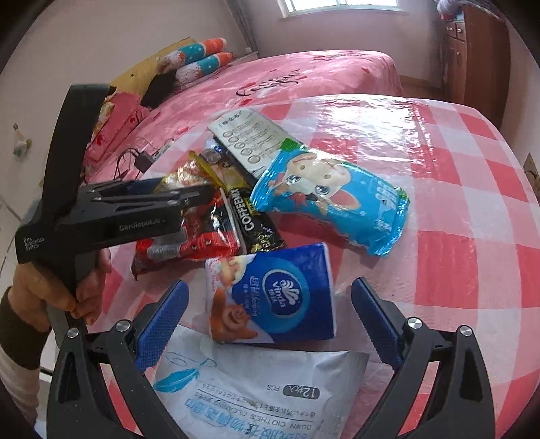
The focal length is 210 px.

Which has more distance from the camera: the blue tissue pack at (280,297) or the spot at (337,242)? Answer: the spot at (337,242)
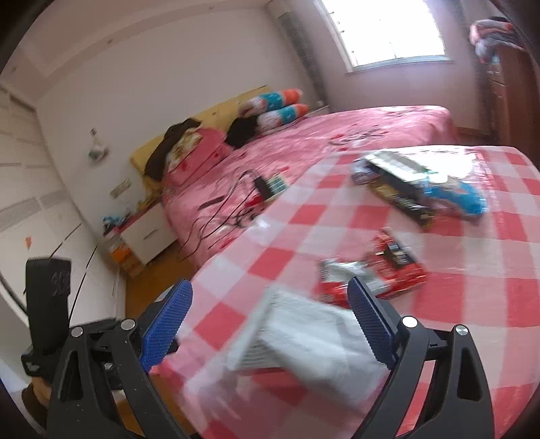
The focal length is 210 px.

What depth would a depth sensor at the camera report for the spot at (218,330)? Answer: about 22.8 centimetres
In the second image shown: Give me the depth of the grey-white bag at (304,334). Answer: about 14.5 centimetres
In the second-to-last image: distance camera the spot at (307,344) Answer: about 11.2 centimetres
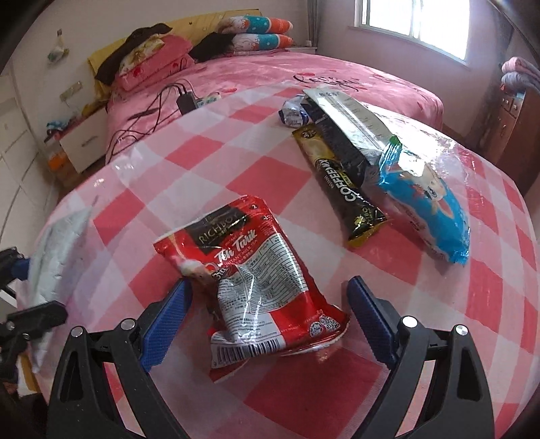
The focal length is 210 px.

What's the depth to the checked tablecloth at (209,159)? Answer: about 20.7 centimetres
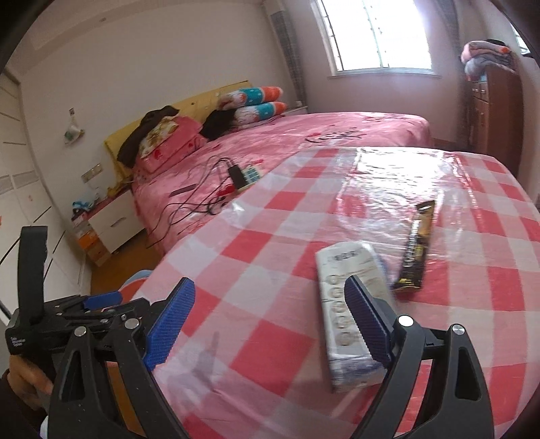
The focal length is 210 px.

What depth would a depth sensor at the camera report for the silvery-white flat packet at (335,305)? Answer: about 14.7 centimetres
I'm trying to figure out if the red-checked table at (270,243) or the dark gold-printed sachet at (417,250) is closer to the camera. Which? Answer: the dark gold-printed sachet
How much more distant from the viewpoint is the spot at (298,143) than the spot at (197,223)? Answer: about 40.4 centimetres
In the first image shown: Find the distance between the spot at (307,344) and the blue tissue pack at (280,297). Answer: about 4.1 centimetres
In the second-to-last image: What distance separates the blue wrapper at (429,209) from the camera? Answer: about 10.8 centimetres
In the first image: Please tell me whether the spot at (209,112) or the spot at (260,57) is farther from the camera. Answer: the spot at (260,57)
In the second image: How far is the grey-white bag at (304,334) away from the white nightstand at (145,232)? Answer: about 196.5 centimetres
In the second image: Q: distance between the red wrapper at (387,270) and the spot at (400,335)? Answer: about 13.7 centimetres
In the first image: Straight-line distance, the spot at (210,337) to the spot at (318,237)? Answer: about 10.7 centimetres
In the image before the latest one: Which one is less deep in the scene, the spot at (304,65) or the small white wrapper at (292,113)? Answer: the small white wrapper at (292,113)
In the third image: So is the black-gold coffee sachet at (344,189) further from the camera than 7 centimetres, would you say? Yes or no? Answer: yes
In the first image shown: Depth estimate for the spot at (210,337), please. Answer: about 12.0 centimetres
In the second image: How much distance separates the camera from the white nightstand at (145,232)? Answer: about 169.2 centimetres
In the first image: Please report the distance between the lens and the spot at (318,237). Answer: about 15.5 centimetres
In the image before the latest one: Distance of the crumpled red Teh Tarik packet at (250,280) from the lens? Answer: about 10.5 centimetres
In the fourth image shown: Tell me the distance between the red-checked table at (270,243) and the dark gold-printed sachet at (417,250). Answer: about 17.9 centimetres
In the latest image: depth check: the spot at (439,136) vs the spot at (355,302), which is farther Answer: the spot at (439,136)
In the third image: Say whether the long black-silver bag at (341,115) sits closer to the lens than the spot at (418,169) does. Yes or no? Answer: no
